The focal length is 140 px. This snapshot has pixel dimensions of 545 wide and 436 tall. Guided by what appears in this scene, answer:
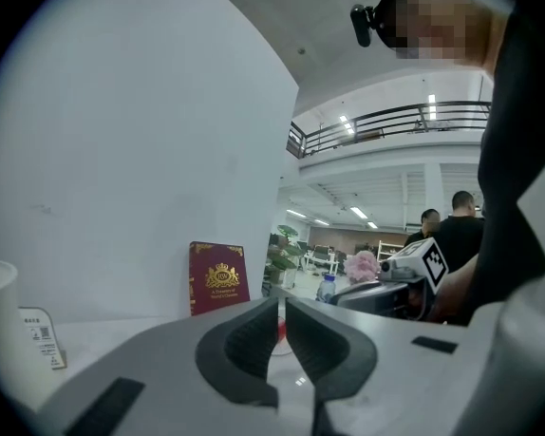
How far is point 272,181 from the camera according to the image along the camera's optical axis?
647 mm

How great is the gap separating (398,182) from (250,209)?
3263mm

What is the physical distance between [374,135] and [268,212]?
289.3 centimetres

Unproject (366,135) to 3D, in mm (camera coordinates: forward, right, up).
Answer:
(2279, 1814, 1655)

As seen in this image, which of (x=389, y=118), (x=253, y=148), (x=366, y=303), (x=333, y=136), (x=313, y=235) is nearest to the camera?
(x=366, y=303)

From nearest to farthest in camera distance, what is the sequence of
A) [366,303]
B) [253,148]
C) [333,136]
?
[366,303]
[253,148]
[333,136]

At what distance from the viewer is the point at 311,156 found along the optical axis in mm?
2867

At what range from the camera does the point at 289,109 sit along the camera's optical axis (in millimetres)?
718

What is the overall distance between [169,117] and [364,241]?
6.177 m

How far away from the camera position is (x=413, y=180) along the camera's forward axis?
6.698 ft

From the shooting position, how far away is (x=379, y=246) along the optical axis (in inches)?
186.96

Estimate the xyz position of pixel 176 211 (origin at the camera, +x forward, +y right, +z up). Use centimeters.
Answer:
(39.3, -29.1, 2.3)

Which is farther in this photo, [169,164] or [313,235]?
[313,235]

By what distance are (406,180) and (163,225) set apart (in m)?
3.265

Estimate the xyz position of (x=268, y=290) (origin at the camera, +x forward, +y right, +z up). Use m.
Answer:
(2.581, -0.095, -1.396)

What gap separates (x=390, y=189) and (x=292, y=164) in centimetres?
229.5

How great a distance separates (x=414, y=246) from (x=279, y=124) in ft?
2.460

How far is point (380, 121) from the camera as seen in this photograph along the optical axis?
6.674 feet

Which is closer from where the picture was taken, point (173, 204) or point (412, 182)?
point (173, 204)

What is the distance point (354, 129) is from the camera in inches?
94.83

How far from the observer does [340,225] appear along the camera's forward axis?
5.055m

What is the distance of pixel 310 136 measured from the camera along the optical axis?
3.243 metres

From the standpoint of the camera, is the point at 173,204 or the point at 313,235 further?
the point at 313,235
